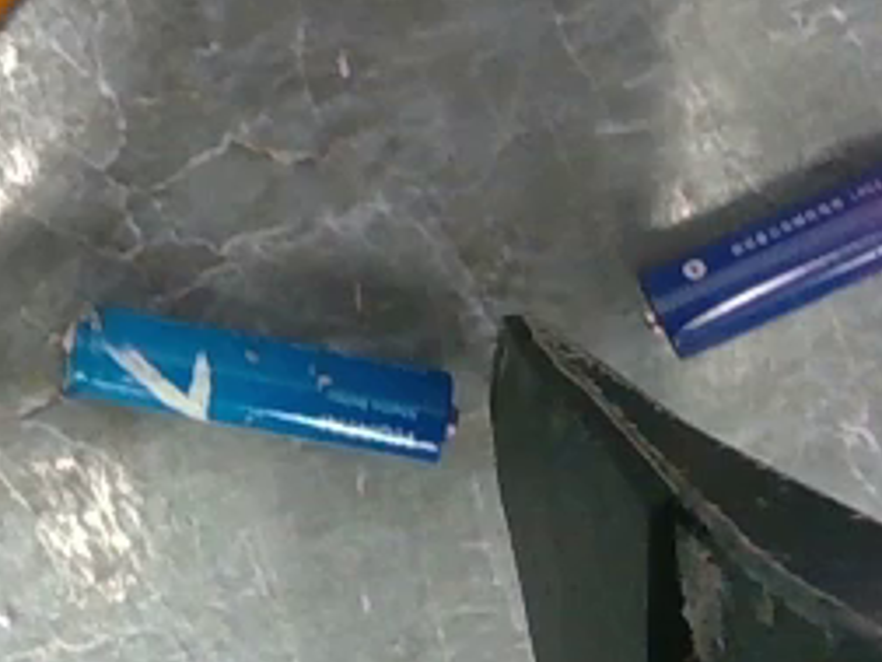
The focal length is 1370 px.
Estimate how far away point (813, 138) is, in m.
0.14
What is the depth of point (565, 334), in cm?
15.1
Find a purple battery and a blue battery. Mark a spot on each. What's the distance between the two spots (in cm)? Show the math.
Purple battery: at (859, 225), depth ≈ 13.7 cm
Blue battery: at (253, 387), depth ≈ 14.7 cm
Offset in the image plane ≈ 6.3 cm
Depth offset = 14.7 - 13.7 = 1.0 cm
Total distance = √(offset in the image plane² + depth offset²) = √(6.3² + 1.0²) = 6.4 cm
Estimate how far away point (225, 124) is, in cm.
15.0
